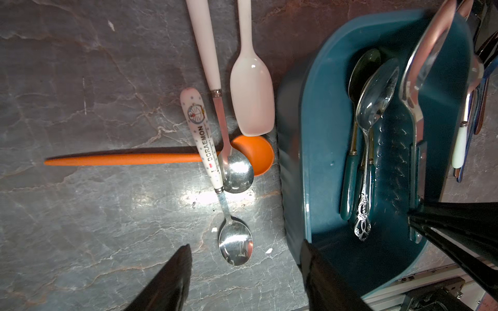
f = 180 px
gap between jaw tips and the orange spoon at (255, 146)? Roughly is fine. 0.09 m.
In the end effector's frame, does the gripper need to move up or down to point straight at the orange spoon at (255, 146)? Up.
